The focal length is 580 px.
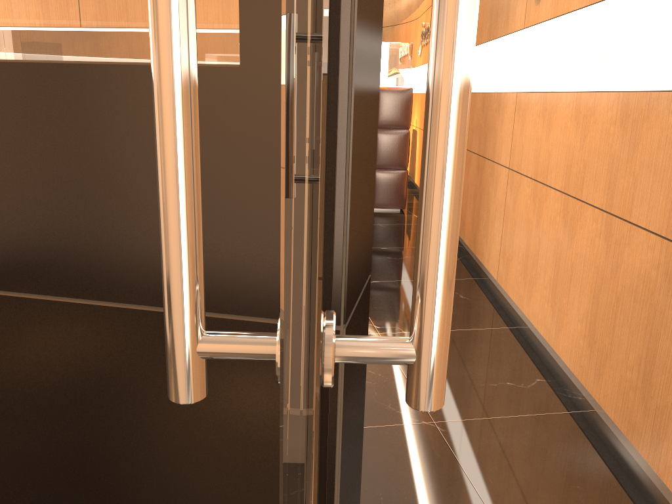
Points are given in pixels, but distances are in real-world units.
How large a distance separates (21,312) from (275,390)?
63 centimetres

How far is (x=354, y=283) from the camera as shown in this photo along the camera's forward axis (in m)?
1.29

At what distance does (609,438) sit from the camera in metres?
2.52

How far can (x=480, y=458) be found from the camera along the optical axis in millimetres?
2350

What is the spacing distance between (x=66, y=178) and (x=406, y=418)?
6.15 feet

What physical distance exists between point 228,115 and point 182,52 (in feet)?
2.83

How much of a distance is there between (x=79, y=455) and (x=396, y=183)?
19.8 ft

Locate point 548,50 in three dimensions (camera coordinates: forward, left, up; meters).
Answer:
(3.38, -1.23, 1.17)

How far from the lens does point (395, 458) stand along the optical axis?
7.65 ft

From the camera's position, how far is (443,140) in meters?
0.32

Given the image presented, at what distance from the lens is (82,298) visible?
1317 mm

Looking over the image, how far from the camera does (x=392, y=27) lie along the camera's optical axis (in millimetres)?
10380

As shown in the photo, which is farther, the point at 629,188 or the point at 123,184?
the point at 629,188

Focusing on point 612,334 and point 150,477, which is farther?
point 612,334

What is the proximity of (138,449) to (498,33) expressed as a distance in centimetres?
412

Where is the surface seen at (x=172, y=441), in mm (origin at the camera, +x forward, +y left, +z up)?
(1370, 384, -447)

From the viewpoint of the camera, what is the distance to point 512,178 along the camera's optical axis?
157 inches

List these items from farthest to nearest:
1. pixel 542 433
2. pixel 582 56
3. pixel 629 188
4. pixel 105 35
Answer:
pixel 582 56
pixel 542 433
pixel 629 188
pixel 105 35

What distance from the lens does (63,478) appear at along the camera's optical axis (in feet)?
4.80

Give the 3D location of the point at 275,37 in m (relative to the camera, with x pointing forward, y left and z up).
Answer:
(1.09, 0.11, 0.40)

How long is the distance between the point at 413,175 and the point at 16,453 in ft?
27.3

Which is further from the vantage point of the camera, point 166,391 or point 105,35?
point 166,391

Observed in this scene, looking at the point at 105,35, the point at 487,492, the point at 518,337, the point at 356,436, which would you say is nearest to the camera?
the point at 105,35
